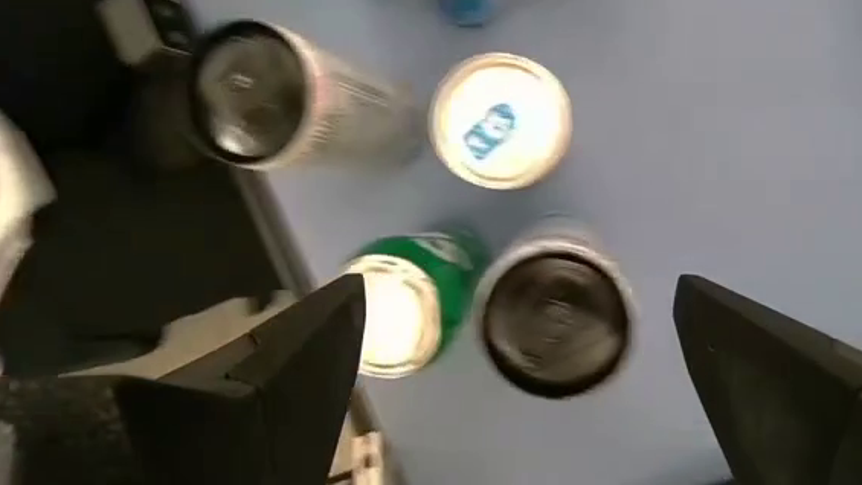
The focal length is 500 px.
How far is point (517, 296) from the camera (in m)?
0.17
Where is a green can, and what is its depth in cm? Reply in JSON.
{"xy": [392, 302], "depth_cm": 21.1}
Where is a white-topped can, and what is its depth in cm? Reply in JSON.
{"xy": [498, 118], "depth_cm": 19.2}
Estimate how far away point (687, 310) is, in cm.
9.9
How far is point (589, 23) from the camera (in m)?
0.30
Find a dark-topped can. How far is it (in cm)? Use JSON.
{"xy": [554, 316], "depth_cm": 17.3}
